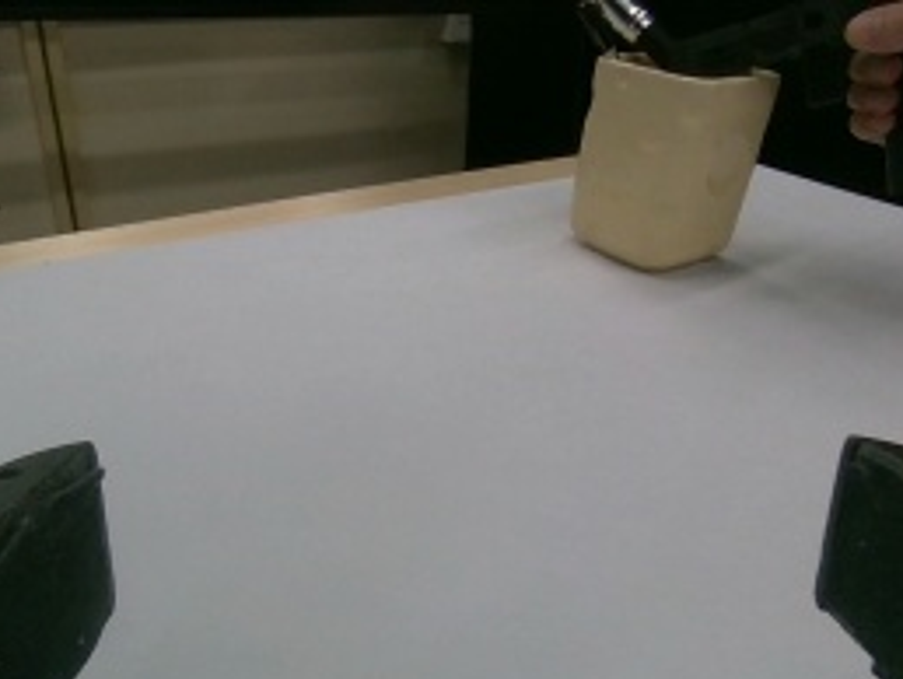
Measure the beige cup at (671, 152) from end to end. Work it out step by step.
Actual size ~ 10.2 cm
Opposite edges: (649, 266), (687, 77)
Size in pixels = sqrt((687 - 649)**2 + (266 - 77)**2) = 193 px
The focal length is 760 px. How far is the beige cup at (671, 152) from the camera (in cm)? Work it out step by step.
Depth = focal length * actual size / size in pixels = 760 * 10.2 / 193 = 40.2 cm
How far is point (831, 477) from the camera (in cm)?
29.2
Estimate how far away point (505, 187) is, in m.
0.582
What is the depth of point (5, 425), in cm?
29.1
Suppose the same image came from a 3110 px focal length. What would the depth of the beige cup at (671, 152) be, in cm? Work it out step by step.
Depth = focal length * actual size / size in pixels = 3110 * 10.2 / 193 = 164.4 cm
